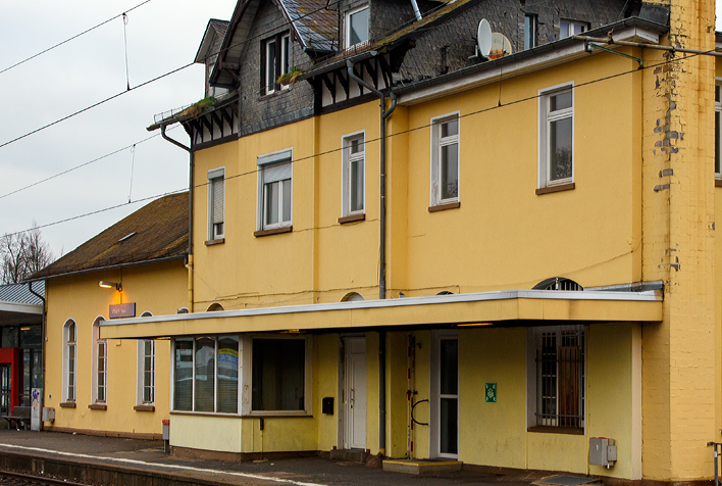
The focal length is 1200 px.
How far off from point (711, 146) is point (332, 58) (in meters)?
8.85

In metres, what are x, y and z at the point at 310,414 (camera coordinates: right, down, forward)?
(-0.99, 3.37, 23.85)

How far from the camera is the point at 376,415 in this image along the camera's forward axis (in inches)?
851

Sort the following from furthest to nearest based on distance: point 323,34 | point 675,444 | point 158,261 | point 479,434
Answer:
1. point 158,261
2. point 323,34
3. point 479,434
4. point 675,444

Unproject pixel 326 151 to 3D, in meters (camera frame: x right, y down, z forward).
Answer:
(-0.66, -1.76, 23.30)

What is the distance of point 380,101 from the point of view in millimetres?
21487

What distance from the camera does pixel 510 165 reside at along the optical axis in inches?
751

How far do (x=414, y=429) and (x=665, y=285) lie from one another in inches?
253

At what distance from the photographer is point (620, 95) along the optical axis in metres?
17.0

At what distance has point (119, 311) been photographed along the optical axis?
31471 mm

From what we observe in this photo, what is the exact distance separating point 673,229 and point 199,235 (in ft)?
45.9

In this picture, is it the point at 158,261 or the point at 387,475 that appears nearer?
the point at 387,475

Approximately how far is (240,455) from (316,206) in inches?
196

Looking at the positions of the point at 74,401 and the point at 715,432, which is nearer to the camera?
the point at 715,432

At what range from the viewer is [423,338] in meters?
21.0

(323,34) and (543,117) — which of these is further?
(323,34)

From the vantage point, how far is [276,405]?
2357 centimetres

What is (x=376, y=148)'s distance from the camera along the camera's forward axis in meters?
21.6

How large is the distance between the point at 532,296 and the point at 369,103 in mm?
7258

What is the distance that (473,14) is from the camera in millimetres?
22094

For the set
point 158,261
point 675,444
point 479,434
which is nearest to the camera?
point 675,444

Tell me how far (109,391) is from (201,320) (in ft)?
30.7

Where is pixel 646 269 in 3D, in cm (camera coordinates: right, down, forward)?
(398, 36, 1663)
